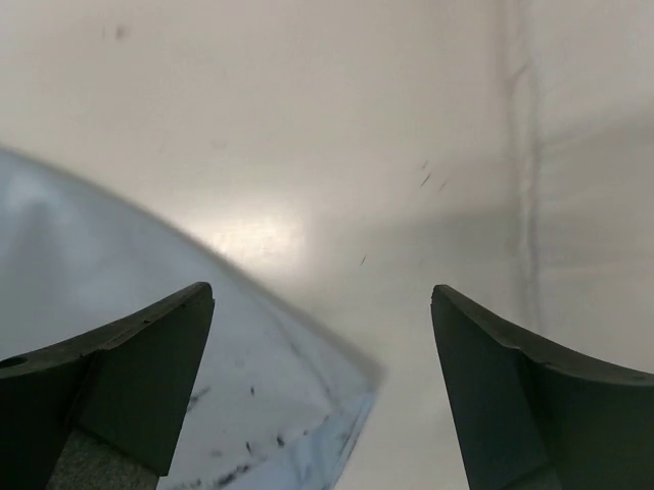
what is the distance from camera to the spot at (600, 330) minus the distance to the spot at (539, 390)
1. 25.4 centimeters 2. 50.7 centimeters 3. 101.2 centimeters
=> 1. 25.4 centimeters
what depth is the spot at (471, 241) at
1. 49.4 centimeters 2. 32.6 centimeters
=> 2. 32.6 centimeters
Now find how far the spot at (471, 241) is from the spot at (390, 83).
1. 2.4 centimeters 2. 4.3 centimeters 3. 14.3 centimeters 4. 7.9 centimeters
=> 3. 14.3 centimeters
the camera and the spot at (450, 158) less than 16 centimeters apart?
1. No 2. Yes
=> 1. No
Please tell me the depth of the spot at (57, 49) as seen from the camera.
1. 32.5 centimeters 2. 18.4 centimeters 3. 10.4 centimeters
=> 1. 32.5 centimeters
i need the depth for the spot at (9, 200)
1. 118.5 centimeters 2. 62.4 centimeters 3. 32.8 centimeters
=> 3. 32.8 centimeters
Between the spot at (600, 330) and the spot at (539, 390), what's the distance?
1. 31.5 centimeters 2. 17.3 centimeters
=> 1. 31.5 centimeters
